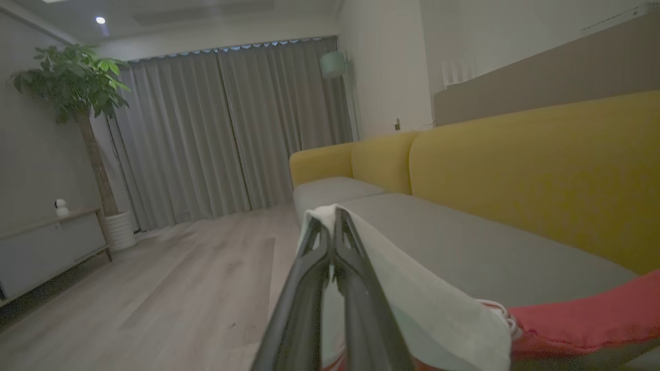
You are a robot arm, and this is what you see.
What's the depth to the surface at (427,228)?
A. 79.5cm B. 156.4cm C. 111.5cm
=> A. 79.5cm
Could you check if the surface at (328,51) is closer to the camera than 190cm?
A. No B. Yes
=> A. No
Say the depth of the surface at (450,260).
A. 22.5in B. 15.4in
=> A. 22.5in
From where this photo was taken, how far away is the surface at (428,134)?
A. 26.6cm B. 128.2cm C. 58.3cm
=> B. 128.2cm
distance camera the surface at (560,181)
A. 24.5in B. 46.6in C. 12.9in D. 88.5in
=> A. 24.5in
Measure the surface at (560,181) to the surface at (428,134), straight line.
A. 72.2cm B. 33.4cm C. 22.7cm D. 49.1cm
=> A. 72.2cm
